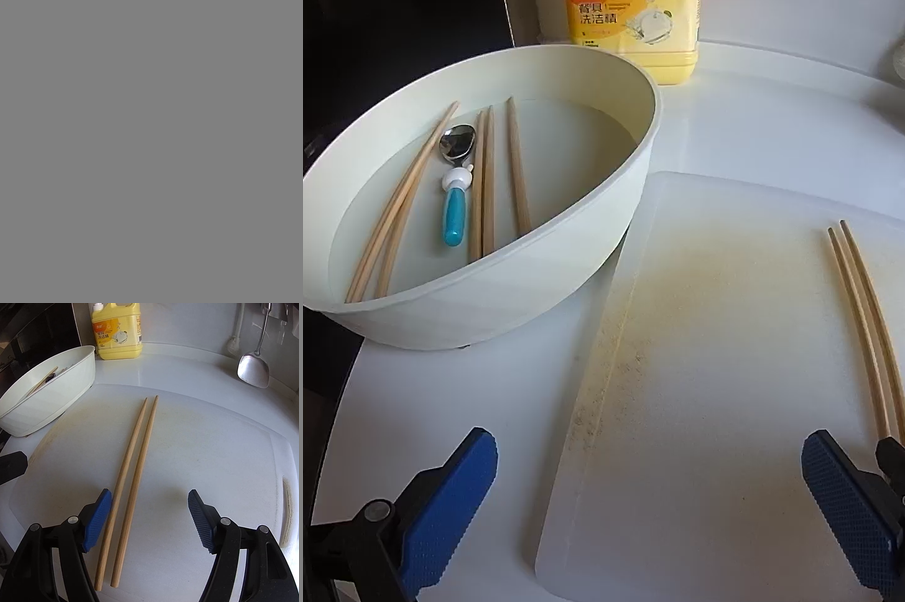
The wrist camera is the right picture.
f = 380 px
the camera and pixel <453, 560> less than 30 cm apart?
yes
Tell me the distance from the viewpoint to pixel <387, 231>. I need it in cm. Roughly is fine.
about 25 cm
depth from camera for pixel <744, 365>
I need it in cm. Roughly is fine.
about 18 cm
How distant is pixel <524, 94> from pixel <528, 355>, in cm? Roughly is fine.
about 26 cm
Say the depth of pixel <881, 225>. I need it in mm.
about 222 mm
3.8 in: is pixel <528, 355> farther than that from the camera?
yes
